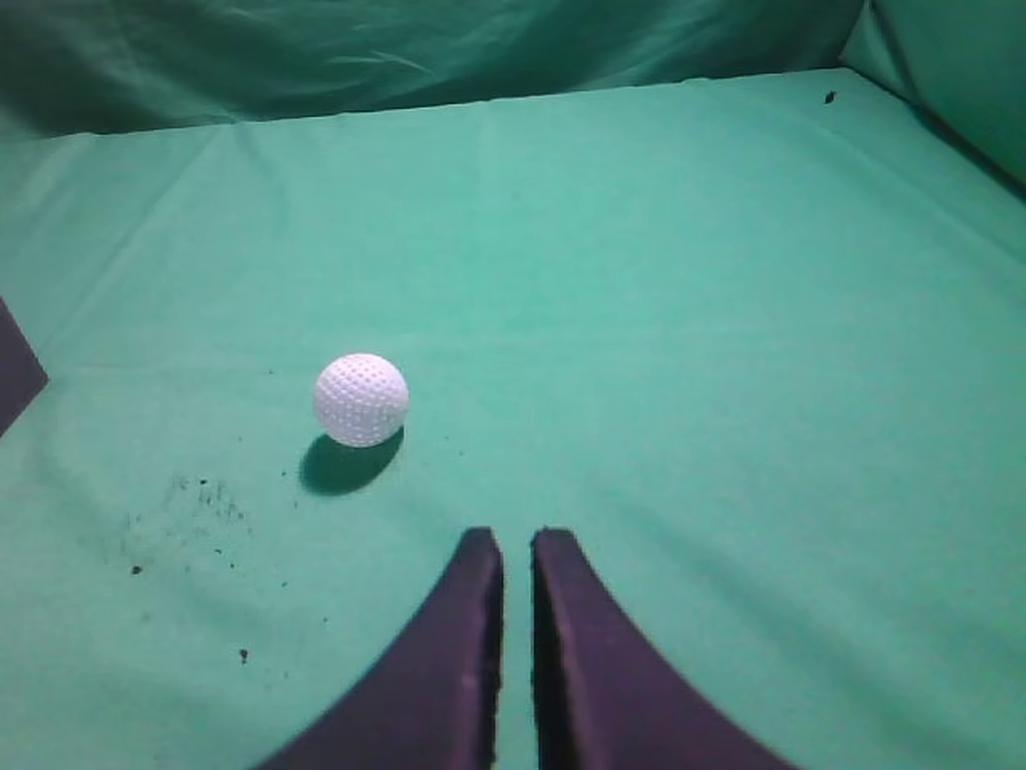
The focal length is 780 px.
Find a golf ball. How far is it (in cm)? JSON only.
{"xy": [361, 400], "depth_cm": 32.5}
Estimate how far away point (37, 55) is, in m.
0.691
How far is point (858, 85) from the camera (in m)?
0.619
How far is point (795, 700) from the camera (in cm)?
23.9
